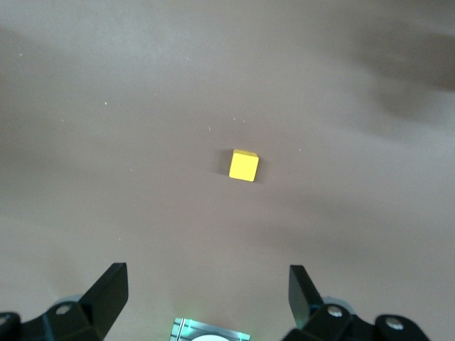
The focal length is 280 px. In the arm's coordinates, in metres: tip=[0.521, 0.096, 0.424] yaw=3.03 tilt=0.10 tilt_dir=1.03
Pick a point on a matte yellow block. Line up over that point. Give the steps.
Matte yellow block: at (244, 165)
Going straight down, the gripper lands at: (230, 158)
Error right in the image ≈ 0.029 m
Error up in the image ≈ -0.007 m
Image right, in the arm's axes = (cos(yaw), sin(yaw)) = (cos(3.03), sin(3.03)) = (-0.994, 0.111)
Image up, in the arm's axes = (-sin(yaw), cos(yaw)) = (-0.111, -0.994)
Move = error right · image right + error up · image up = 0.029 · (-0.994, 0.111) + (-0.007) · (-0.111, -0.994) = (-0.028, 0.010) m
New position = tip + move = (0.521, 0.096) + (-0.028, 0.010) = (0.493, 0.106) m
Length of the move = √((-0.028)² + 0.010²) = 0.030 m
Already lined up (within 0.02 m)? 0.030 ≥ 0.02, so no
